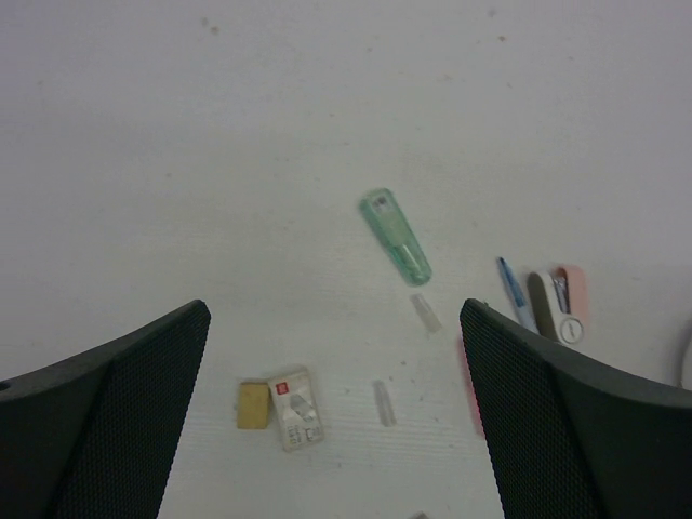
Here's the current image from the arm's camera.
(1) Can u tell how long the green pen seen at (x=381, y=210) is
Answer in centimetres. Round it. Tell me briefly.
Solution: Maybe 9 cm.
(2) For a 4.4 cm opening, is the green pen seen at (x=381, y=210) narrow enough? Yes or no?
Solution: Yes.
